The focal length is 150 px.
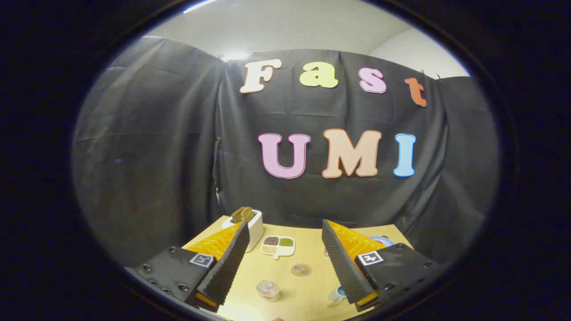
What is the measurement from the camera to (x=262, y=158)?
84.9cm

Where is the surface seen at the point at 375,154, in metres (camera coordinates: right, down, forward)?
(0.491, -0.075, 0.737)

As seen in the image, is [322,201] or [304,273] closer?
[304,273]

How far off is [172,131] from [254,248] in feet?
2.76

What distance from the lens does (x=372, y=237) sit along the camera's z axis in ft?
1.87

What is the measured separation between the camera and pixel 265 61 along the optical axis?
0.76m

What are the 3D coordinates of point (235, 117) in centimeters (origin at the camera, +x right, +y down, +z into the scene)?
(-34.9, -35.9, 84.4)

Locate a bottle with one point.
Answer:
[268, 290]

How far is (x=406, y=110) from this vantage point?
664 millimetres

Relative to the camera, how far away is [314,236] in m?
0.64

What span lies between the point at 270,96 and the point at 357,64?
65.4 centimetres

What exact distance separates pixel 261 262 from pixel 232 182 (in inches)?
23.70

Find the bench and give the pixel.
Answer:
[308, 285]

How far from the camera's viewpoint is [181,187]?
2.247ft

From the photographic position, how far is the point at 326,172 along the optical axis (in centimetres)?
79.4

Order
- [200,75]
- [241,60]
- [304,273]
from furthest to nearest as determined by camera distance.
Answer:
[241,60]
[200,75]
[304,273]

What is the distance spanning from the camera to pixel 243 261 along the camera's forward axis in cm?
46.0

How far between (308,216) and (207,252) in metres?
0.84
